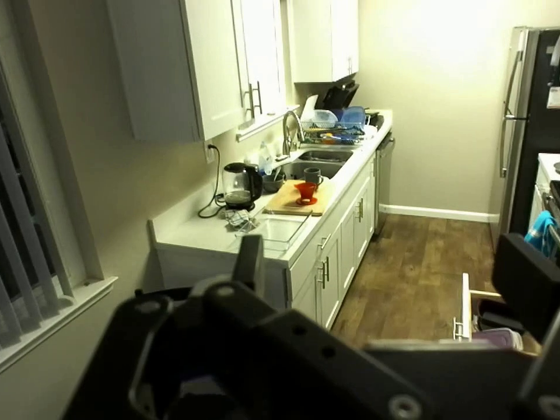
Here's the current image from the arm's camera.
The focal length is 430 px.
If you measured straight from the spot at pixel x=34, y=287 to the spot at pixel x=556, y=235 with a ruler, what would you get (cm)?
approx. 220.5 cm
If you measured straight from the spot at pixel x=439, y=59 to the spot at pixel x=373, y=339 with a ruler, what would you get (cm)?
approx. 250.6 cm
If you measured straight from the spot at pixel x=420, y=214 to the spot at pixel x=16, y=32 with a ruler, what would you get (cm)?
approx. 382.9 cm
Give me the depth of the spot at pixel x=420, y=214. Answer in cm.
approx. 437.2 cm
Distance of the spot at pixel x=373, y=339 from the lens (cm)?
approx. 274.8 cm
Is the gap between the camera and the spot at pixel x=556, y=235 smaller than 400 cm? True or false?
true
